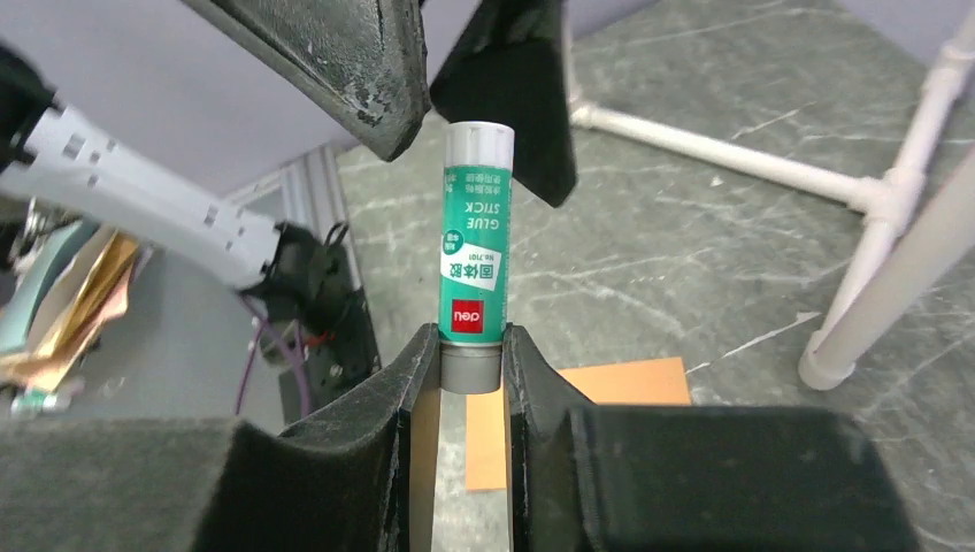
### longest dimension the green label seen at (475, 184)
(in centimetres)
4.7 cm.

